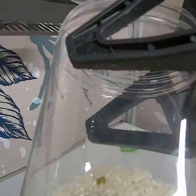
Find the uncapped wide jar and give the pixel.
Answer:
(56, 127)

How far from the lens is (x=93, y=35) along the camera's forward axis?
0.092m

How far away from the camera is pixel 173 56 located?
0.078 metres

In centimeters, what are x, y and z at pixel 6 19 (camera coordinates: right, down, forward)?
(-14.5, -11.7, 35.1)

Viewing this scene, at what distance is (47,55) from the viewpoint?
621 millimetres

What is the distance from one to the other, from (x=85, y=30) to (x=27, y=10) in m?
0.317

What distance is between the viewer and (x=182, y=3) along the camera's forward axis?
10.8 centimetres

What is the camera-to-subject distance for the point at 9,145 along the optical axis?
1.954 feet

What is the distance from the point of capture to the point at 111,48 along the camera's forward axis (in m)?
0.086

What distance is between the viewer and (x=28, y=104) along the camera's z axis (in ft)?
2.011

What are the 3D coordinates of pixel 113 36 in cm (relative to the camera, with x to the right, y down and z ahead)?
(0.7, -2.6, 9.9)

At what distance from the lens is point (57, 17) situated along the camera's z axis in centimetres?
41.7
